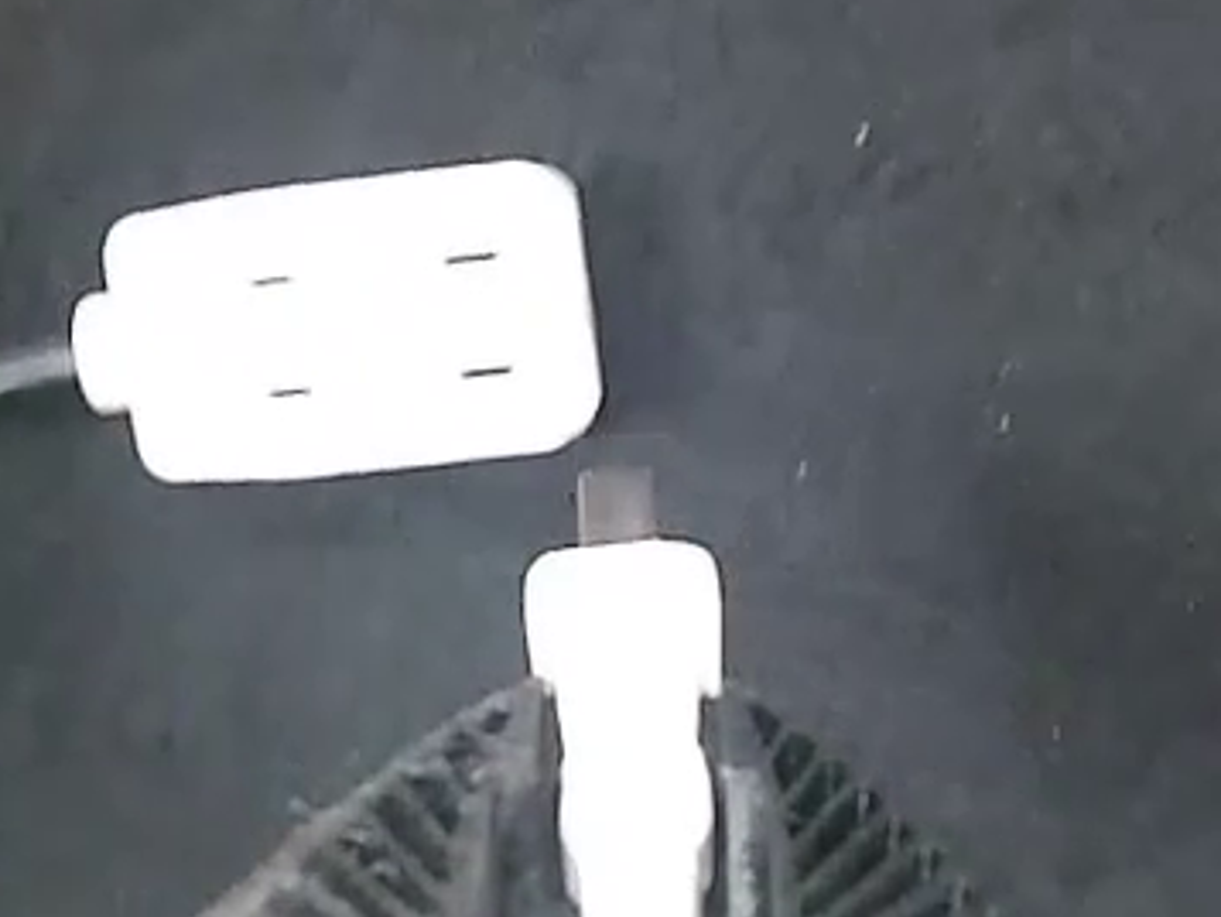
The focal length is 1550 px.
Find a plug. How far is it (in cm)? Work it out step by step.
Location: (627, 627)
Endpoints: (559, 800), (713, 800)
Span in pixels = 713 - 559 = 154 px
True span ~ 1.2 cm
Distance = focal length * true span / span in pixels = 1550 * 1.2 / 154 = 12.1 cm
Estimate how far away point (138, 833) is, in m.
0.194
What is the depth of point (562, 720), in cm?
12.7
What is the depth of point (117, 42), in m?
0.175
